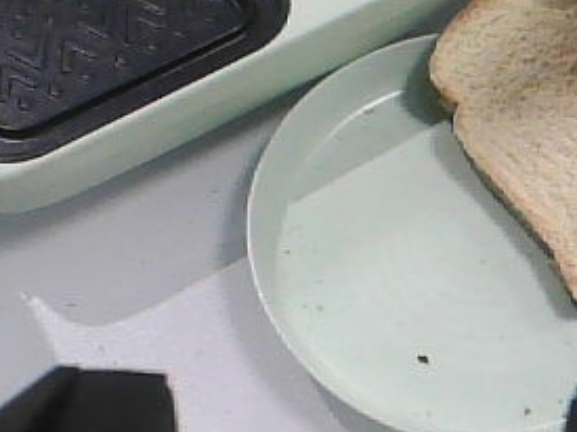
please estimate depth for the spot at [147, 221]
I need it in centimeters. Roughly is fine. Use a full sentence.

The camera is separated from the spot at [147, 221] by 43 centimetres.

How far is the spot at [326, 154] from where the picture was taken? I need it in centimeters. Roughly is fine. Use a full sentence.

Along the camera's viewing axis, the spot at [326, 154] is 43 centimetres out.

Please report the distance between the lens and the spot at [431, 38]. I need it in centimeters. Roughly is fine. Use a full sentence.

The spot at [431, 38] has a depth from the camera of 44 centimetres.

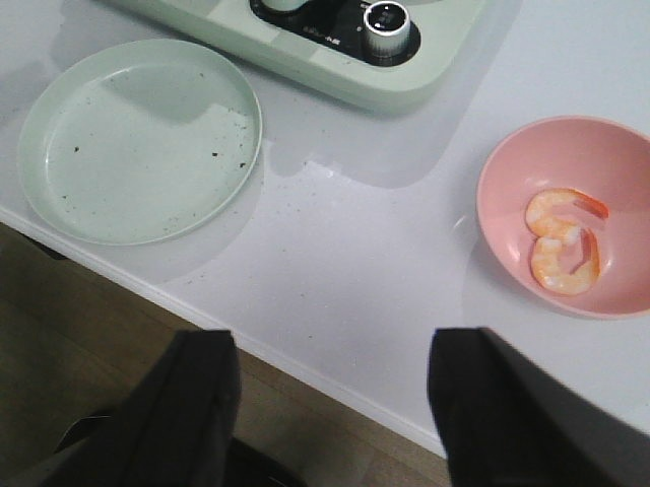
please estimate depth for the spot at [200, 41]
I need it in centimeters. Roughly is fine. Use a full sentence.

The camera is separated from the spot at [200, 41] by 43 centimetres.

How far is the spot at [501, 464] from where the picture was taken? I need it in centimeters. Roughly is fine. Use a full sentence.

Along the camera's viewing axis, the spot at [501, 464] is 7 centimetres out.

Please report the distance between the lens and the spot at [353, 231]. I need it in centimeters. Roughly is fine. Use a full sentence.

The spot at [353, 231] has a depth from the camera of 37 centimetres.

